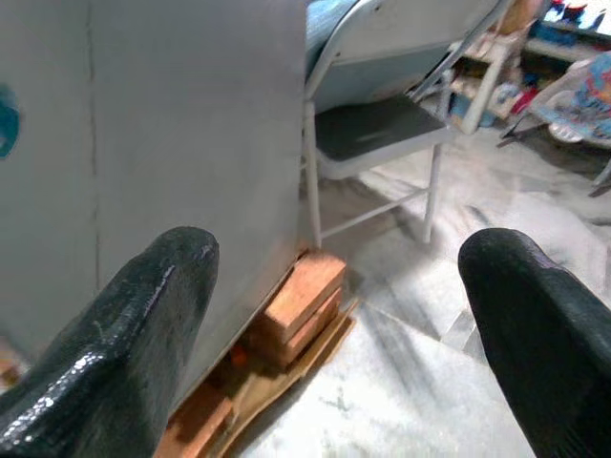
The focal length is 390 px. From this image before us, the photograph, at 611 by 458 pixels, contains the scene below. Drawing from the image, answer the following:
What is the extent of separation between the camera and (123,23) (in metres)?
0.273

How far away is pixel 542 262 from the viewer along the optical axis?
7.8cm

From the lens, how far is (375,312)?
0.971 m

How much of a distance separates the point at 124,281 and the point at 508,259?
0.079 m

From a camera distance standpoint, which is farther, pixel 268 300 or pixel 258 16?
pixel 268 300

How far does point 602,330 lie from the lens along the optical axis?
6.1cm

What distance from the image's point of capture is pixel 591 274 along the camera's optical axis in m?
1.129

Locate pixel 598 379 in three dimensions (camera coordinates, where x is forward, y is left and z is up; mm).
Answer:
(58, -44, -23)

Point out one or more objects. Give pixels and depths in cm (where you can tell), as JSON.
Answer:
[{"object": "bricks", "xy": [301, 301], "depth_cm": 76.4}, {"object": "door", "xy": [171, 124]}]

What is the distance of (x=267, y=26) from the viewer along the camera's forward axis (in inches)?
16.73

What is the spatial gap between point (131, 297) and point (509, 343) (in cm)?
7.6

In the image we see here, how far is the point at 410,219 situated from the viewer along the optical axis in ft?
4.043

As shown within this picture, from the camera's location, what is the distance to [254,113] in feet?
1.518

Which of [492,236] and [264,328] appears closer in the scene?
[492,236]

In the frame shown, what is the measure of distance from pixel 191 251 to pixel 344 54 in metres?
0.653

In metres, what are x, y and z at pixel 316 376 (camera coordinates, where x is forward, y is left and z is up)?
(0.843, -0.024, -0.332)

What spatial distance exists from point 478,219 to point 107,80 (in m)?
1.223

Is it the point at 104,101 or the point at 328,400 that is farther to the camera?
the point at 328,400
